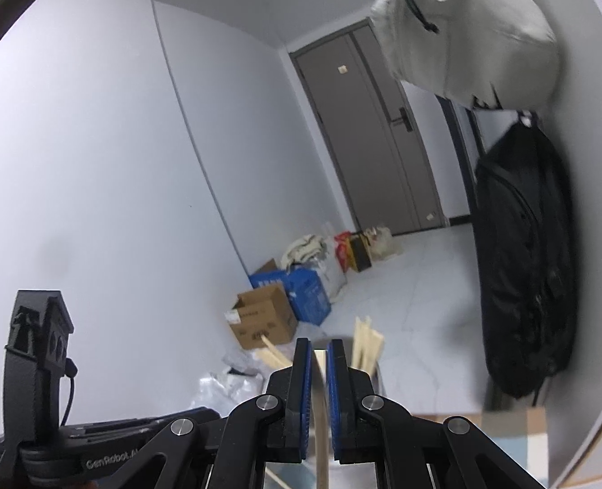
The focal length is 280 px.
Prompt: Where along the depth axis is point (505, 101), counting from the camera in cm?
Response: 23.6 cm

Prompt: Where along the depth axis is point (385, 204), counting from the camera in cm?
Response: 243.3 cm

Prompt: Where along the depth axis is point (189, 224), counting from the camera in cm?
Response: 121.6 cm

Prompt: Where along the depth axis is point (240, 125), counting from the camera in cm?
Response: 164.9 cm

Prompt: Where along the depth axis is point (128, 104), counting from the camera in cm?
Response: 99.4 cm

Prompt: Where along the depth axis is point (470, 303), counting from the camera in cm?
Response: 109.0 cm

